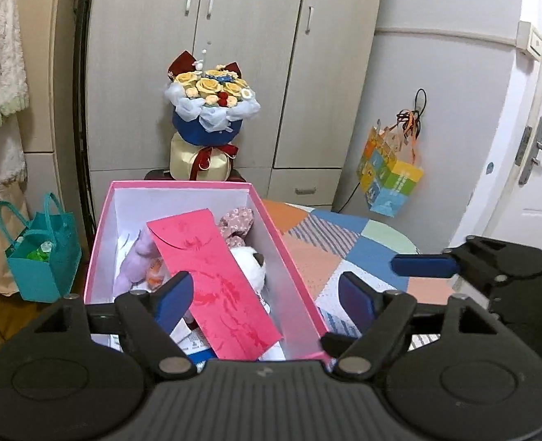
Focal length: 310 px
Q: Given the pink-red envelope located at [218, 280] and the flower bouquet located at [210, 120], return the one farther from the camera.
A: the flower bouquet
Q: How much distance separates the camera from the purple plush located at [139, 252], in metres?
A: 0.335 metres
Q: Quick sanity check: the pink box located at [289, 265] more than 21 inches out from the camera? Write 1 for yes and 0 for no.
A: 0
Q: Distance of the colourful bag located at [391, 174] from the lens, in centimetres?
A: 86.8 centimetres
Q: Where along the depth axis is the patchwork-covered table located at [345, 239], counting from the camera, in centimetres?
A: 57.7 centimetres
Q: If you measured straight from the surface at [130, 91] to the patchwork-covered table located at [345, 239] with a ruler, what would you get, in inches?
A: 31.1 inches
